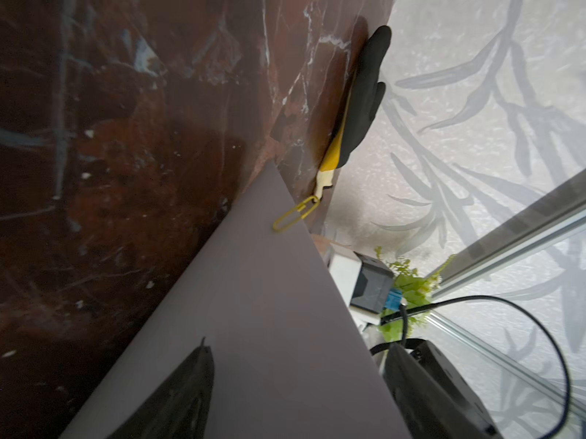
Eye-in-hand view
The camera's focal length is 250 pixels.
**Is it the point at 18,337 or the point at 426,404 that's farther from the camera?**
The point at 18,337.

**Depth estimate for the point at 389,377, please. Report lengths in centimetres.**
8.8 cm.

**Which is farther out, the point at 566,181 or the point at 239,13?**
The point at 566,181.

**Answer this for the image: the point at 496,381 closer to the camera than the point at 166,420? (yes/no)**
No.

**Quick check: how far is the point at 166,420 from the point at 389,377? Report lengths in centimetres.**
7.2 cm.

**What is the direct line distance between the point at 18,337 and the point at 426,404? Report lengths in centimetres.**
15.3 cm.

